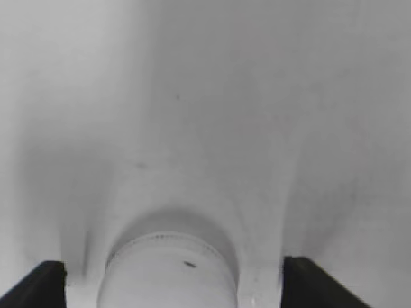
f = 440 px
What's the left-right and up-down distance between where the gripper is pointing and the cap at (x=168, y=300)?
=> I'd say 2 mm to the left and 4 mm down.
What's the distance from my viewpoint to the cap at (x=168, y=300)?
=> It's 124 mm away.
